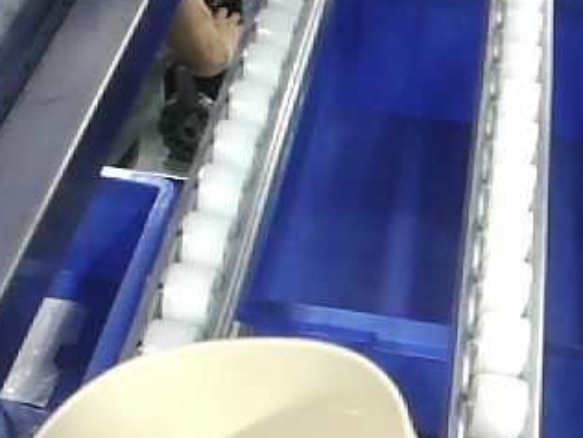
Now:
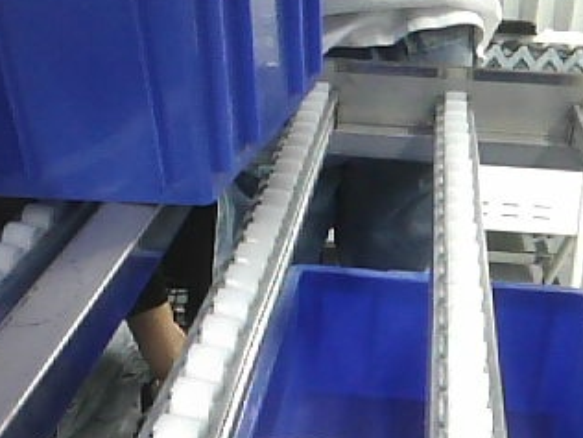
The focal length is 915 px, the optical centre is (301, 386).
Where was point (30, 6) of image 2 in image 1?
out of view
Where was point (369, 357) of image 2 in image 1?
[411, 72]
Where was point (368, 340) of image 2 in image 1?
[411, 53]
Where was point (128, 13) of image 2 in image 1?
out of view
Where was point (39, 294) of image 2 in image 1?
[55, 61]
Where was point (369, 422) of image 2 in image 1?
[406, 147]
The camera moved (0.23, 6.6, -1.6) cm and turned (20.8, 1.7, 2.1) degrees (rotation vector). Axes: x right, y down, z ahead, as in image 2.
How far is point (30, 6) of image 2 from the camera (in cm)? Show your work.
In image 1: out of view, so can't triangulate
Estimated depth ≈ 55.1 cm
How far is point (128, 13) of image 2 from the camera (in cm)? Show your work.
In image 1: out of view, so can't triangulate
Estimated depth ≈ 54.7 cm
